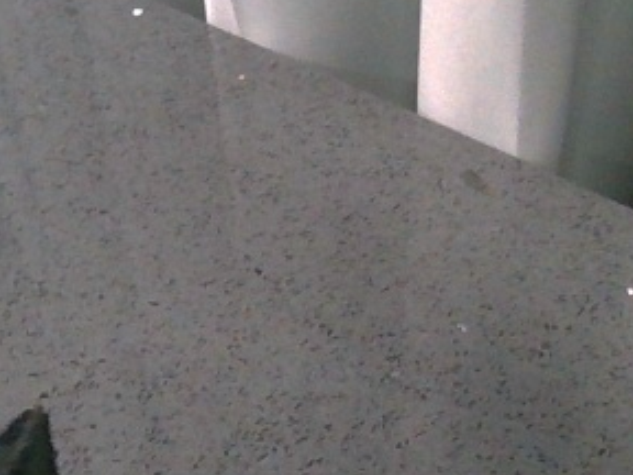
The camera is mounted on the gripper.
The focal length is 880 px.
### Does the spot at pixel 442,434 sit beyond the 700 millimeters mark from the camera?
no

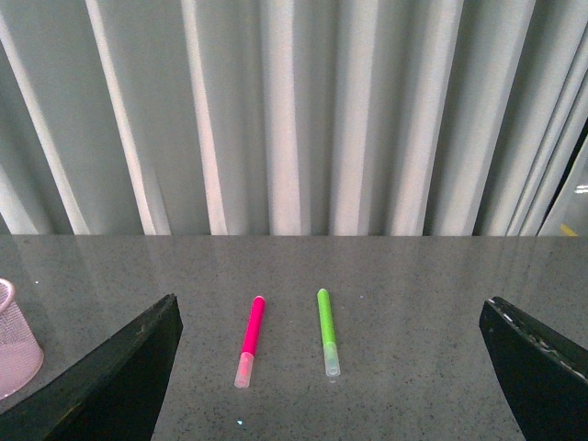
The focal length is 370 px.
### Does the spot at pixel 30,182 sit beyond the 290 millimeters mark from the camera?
yes

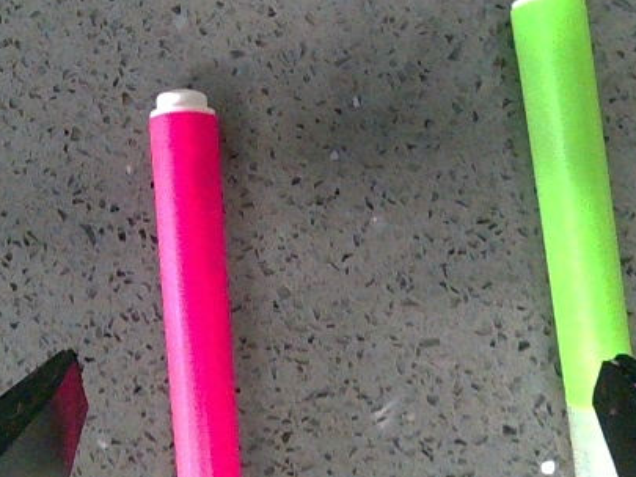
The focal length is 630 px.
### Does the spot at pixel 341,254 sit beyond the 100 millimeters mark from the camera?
yes

